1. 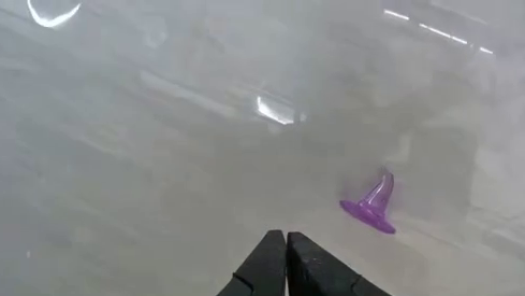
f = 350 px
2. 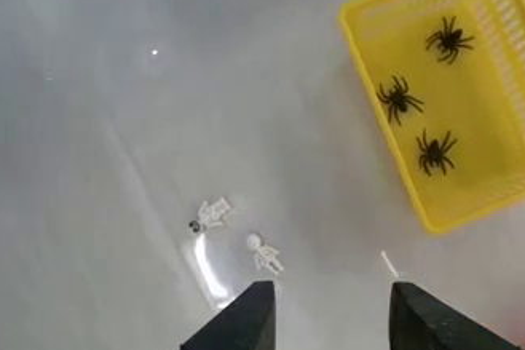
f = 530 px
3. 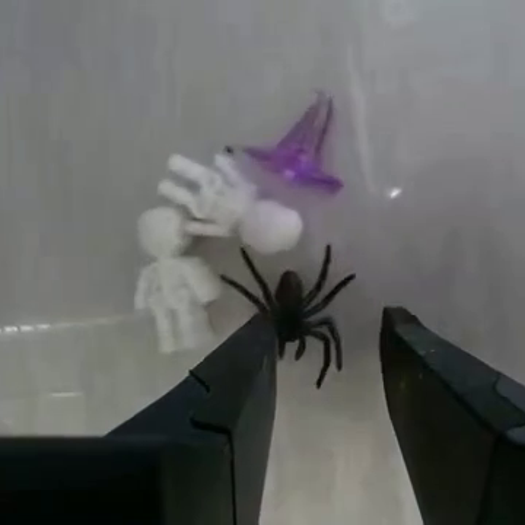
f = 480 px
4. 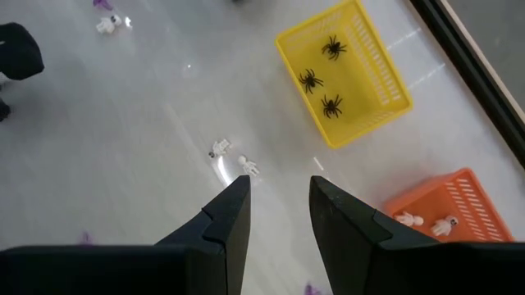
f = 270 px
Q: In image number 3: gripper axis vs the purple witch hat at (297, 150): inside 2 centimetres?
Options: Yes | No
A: No
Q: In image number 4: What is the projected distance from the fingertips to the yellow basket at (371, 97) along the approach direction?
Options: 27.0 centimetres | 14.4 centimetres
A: 27.0 centimetres
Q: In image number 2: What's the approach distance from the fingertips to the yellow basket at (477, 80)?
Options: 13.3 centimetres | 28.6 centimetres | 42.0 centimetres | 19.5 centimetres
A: 28.6 centimetres
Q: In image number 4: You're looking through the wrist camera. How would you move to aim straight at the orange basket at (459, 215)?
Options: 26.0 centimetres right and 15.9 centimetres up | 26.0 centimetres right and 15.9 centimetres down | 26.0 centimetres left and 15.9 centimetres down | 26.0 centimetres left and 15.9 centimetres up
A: 26.0 centimetres right and 15.9 centimetres down
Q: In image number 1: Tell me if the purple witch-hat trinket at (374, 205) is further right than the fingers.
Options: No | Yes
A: Yes
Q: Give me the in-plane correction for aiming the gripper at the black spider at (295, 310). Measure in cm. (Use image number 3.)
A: 1.1 centimetres left and 0.6 centimetres up
